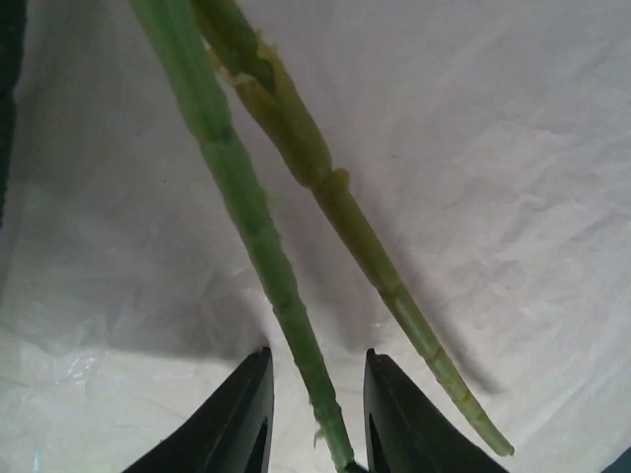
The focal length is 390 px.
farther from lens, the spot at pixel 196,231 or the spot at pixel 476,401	the spot at pixel 476,401
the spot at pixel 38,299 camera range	7.2 cm
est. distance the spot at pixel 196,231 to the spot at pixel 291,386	5.6 cm
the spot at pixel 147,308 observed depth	8.1 cm
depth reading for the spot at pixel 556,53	8.4 cm
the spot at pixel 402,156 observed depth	8.3 cm
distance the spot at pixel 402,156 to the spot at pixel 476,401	9.3 cm
